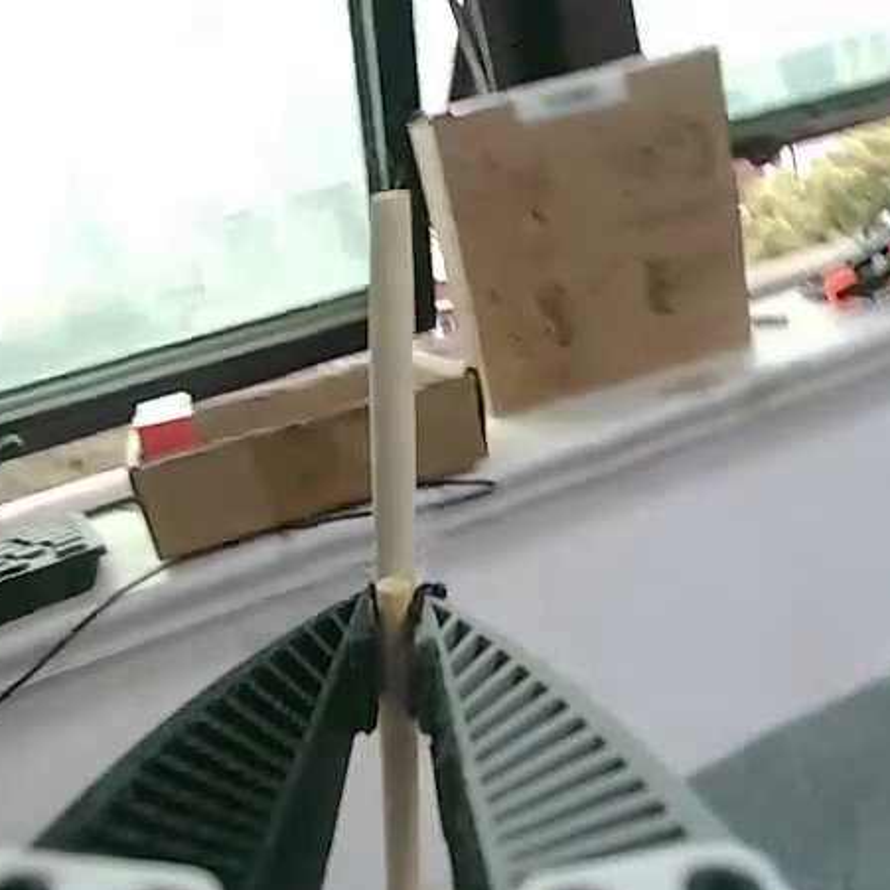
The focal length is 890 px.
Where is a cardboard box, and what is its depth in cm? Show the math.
Pixel: (581, 192)
Endpoints: (560, 78), (634, 375)
Size in pixels = sqrt((634 - 560)^2 + (375 - 78)^2) = 306 px
Real size: about 19.4 cm
Distance = focal length * real size / size in pixels = 890 * 19.4 / 306 = 56.4 cm
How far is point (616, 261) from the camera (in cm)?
57.9
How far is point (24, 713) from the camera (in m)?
0.453
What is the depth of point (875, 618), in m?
0.647
